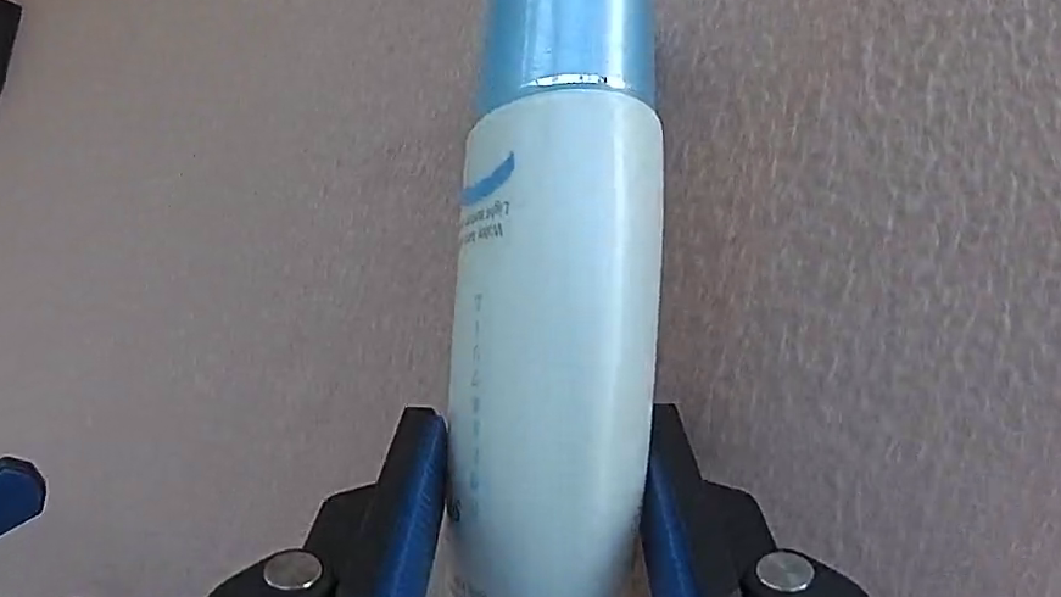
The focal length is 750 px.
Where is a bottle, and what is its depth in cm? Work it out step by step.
Location: (556, 322)
Edge pixels: (450, 376), (652, 388)
Size in the image = √((652 − 450)² + (388 − 376)²) = 202 px
Actual size ≈ 2.8 cm
Distance from the camera = focal length × actual size / size in the image = 750 × 2.8 / 202 = 10.4 cm
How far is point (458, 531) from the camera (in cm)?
10.3
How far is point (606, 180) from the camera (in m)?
0.10
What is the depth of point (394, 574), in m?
0.08
